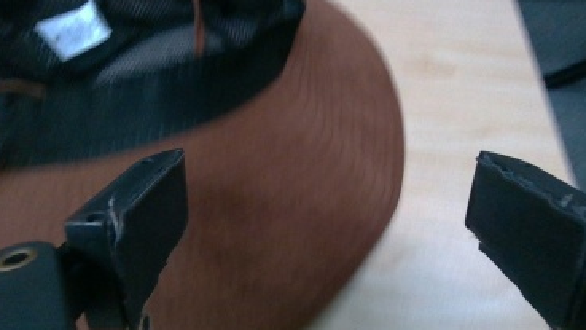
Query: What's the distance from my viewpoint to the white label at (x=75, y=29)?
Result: 25.0 cm.
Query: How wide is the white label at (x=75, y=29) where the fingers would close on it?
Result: 4.2 cm.
